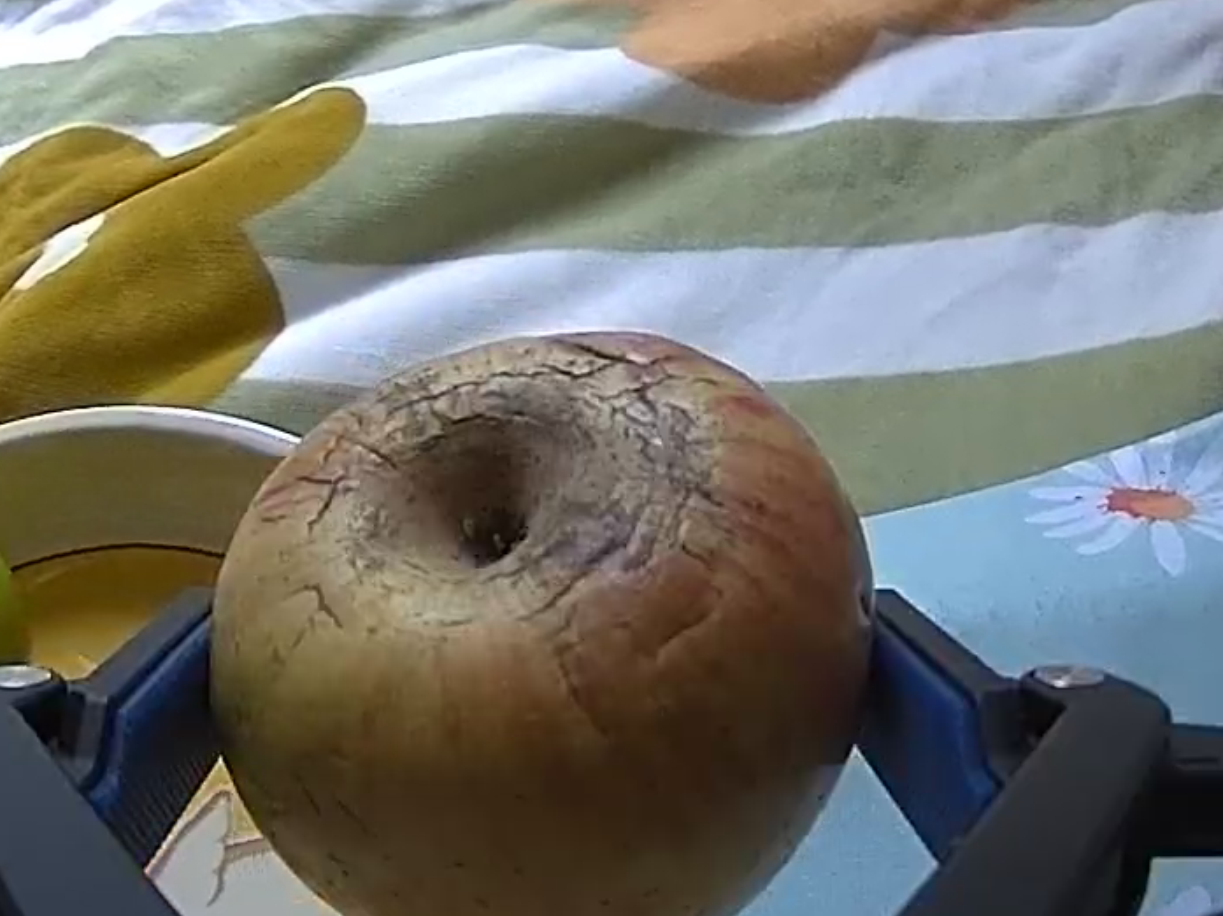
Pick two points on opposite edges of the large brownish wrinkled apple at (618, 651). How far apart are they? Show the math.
Actual size ≈ 5.9 cm
Opposite edges: (211, 651), (869, 651)
Apparent size = 869 - 211 = 658 px
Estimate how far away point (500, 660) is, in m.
0.101
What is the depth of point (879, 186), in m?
0.573
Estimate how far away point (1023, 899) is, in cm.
6.4
